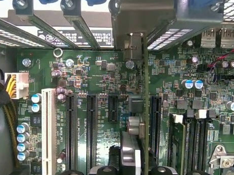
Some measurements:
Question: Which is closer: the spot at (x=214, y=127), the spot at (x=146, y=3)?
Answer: the spot at (x=146, y=3)

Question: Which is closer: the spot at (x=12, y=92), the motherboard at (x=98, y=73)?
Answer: the spot at (x=12, y=92)

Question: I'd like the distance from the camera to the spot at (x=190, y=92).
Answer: approximately 7.6 inches

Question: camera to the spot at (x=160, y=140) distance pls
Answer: approximately 7.7 inches

